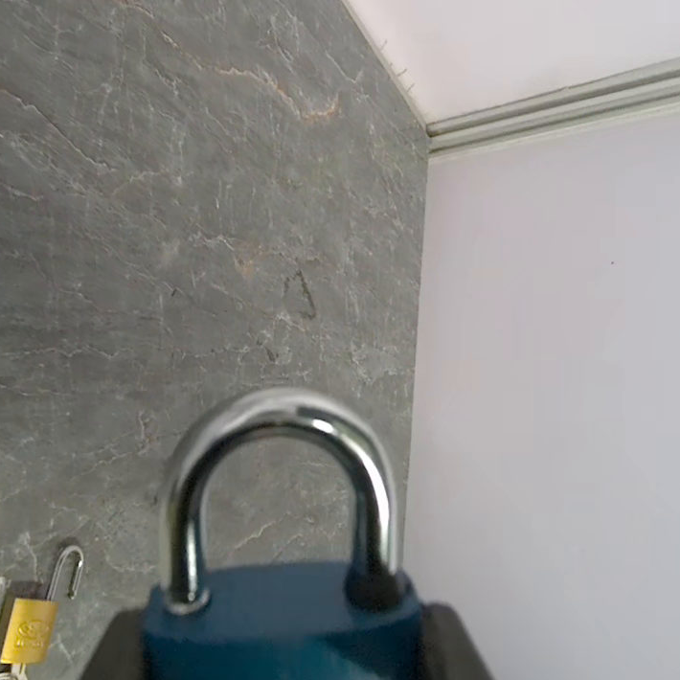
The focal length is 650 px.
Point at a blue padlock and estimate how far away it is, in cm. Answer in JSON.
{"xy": [280, 652], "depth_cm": 8.0}
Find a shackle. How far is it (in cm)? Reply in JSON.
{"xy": [273, 413], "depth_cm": 8.4}
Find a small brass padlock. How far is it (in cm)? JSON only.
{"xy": [24, 628], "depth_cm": 28.7}
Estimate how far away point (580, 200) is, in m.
0.72
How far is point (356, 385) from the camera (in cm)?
58.6
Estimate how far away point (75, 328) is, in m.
0.34
